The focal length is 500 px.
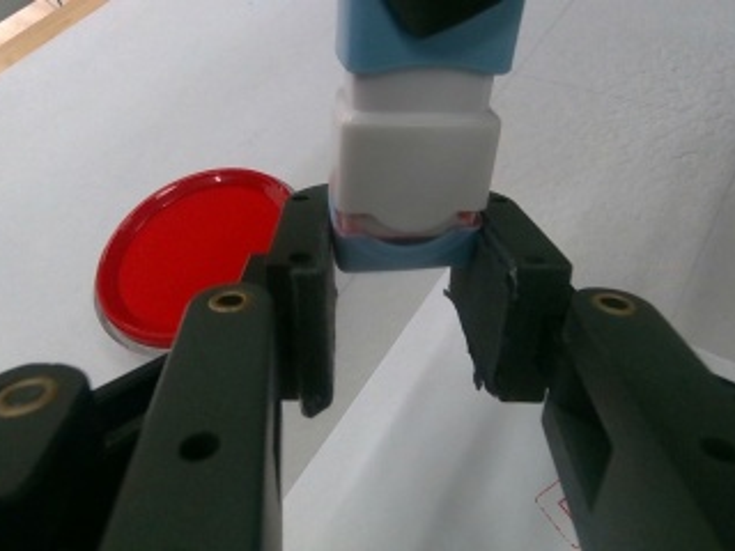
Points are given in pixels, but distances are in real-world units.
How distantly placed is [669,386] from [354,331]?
10.8cm

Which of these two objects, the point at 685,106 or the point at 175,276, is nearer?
the point at 175,276

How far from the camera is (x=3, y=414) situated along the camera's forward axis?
54 mm

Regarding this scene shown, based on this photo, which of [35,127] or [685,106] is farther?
[35,127]

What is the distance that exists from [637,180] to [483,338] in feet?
0.40

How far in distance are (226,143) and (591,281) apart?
0.17 meters

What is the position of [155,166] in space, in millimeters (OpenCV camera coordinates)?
(-98, -50, 228)

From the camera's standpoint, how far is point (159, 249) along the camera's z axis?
18.0 cm

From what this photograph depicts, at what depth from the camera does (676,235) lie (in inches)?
6.32

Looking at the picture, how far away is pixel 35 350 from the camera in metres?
0.18

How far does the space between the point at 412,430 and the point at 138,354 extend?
0.319 feet

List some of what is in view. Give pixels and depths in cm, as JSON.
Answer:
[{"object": "little blue-and-white block", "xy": [414, 148], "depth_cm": 8.0}]

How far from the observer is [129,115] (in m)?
0.26

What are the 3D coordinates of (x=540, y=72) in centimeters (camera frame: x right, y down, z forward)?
(7.6, -8.9, 21.9)

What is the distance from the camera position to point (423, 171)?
3.26 inches

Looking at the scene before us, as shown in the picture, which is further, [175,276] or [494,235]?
[175,276]

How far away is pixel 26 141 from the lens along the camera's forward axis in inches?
10.24

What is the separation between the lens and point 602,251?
16.2cm
